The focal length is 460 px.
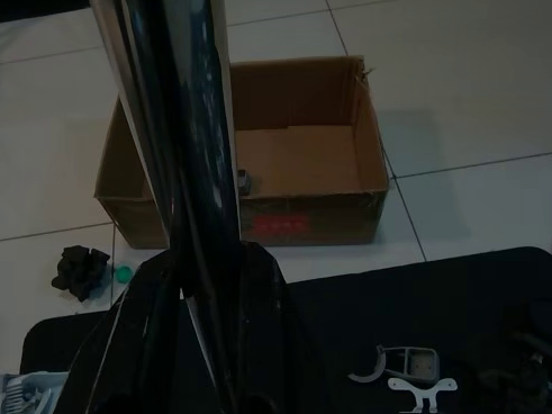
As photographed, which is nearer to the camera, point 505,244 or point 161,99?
point 161,99

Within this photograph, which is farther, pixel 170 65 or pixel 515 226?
pixel 515 226

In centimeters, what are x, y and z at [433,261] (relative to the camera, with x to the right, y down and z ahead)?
(29.5, 10.4, 86.3)

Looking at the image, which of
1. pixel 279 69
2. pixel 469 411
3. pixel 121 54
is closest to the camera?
pixel 121 54

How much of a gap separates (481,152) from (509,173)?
72mm

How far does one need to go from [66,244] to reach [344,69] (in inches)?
26.19

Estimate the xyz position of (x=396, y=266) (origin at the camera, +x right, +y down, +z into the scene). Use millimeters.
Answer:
(226, 113, 861)

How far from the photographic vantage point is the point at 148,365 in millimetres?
68

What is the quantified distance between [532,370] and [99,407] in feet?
2.77

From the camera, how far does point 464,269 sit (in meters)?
0.86

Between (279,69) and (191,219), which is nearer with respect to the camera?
(191,219)

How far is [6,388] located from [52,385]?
0.262 ft

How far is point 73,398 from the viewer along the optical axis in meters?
0.06

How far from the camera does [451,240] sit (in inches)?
34.98

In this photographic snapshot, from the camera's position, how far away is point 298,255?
0.88 metres

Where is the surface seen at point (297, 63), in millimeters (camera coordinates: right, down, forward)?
(42, -276, 876)

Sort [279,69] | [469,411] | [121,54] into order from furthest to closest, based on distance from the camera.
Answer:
1. [279,69]
2. [469,411]
3. [121,54]

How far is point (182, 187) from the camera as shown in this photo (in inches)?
3.13

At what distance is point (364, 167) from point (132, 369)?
852 mm

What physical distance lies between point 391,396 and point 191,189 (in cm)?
77.0

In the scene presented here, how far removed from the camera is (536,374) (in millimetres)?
741

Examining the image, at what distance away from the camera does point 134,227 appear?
2.686 ft

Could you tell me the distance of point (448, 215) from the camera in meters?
0.92
